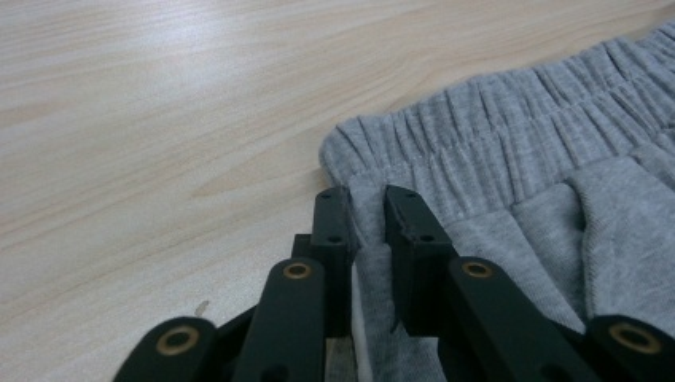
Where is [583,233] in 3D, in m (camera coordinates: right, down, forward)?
(0.071, 0.012, 0.099)

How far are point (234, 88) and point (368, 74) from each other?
0.056 metres

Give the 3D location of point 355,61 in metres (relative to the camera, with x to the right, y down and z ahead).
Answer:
(0.008, -0.057, 0.150)

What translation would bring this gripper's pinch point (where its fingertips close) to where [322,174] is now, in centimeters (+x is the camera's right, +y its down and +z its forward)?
(-1.5, -1.3, 0.2)

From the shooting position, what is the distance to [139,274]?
0.351 ft

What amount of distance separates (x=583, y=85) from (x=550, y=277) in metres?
0.093

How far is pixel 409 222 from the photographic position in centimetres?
8.3

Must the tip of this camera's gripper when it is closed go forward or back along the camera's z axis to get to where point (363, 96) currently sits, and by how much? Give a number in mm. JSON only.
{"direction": "forward", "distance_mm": 29}

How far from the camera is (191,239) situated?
0.370ft

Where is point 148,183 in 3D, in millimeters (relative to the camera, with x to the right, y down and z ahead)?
(-65, -3, 119)

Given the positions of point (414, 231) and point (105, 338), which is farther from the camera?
point (105, 338)

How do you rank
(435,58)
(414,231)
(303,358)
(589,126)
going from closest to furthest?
(303,358)
(414,231)
(589,126)
(435,58)

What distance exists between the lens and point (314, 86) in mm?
143

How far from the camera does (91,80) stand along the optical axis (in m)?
0.134

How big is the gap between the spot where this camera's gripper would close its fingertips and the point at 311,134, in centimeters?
4.1

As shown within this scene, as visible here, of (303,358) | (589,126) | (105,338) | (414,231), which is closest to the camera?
(303,358)

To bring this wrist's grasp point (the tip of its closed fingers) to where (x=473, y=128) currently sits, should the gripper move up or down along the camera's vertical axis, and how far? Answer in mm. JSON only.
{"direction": "up", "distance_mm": 30}

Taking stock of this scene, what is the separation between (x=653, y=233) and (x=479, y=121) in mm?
59

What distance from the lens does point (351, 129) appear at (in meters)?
0.112

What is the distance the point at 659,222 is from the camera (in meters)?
0.101

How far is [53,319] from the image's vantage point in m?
0.100

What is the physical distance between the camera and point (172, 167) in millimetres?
122

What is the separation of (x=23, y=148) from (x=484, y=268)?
152mm

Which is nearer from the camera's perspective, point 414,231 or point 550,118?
point 414,231

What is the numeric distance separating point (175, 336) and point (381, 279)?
52 millimetres

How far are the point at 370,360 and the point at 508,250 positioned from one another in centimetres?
4.8
